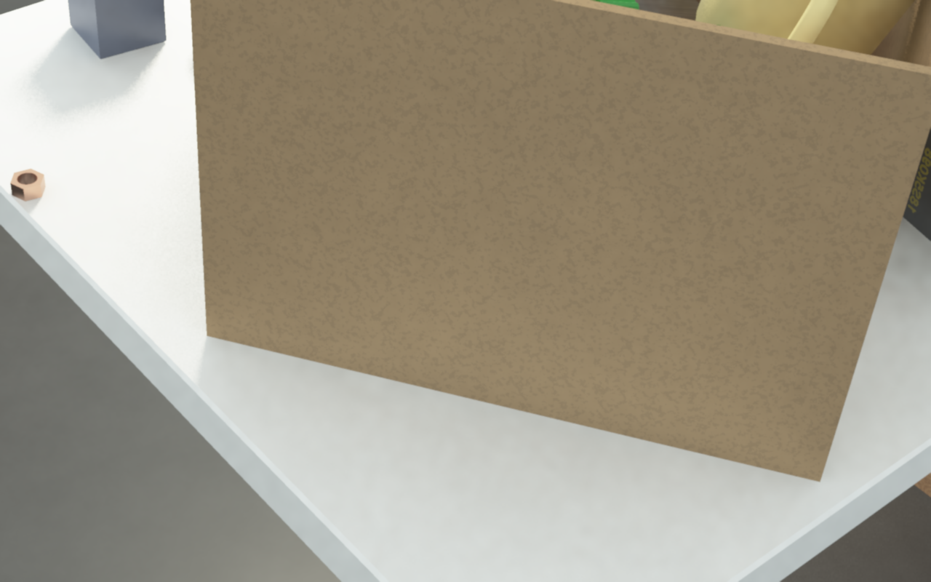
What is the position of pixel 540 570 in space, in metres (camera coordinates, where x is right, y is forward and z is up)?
(0.032, 0.686, -0.119)

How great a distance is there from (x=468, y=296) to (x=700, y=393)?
0.113 meters

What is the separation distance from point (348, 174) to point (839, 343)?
8.76 inches

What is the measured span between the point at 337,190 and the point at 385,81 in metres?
0.065

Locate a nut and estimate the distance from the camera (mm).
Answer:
[28, 185], 850 mm

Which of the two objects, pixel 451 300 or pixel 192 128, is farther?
pixel 192 128

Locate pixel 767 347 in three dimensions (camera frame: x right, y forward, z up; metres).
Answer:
(0.131, 0.696, -0.024)

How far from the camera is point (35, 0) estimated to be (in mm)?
2163

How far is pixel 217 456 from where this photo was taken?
1.556 meters

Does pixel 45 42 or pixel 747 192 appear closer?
pixel 747 192

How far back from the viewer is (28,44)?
0.968 meters

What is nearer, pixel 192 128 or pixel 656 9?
pixel 656 9

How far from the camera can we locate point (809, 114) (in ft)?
2.030

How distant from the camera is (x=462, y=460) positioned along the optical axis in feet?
2.402

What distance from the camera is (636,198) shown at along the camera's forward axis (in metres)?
0.665

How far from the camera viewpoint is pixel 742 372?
708 mm

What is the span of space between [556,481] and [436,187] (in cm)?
14.6

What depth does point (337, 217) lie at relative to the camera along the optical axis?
71.4 cm
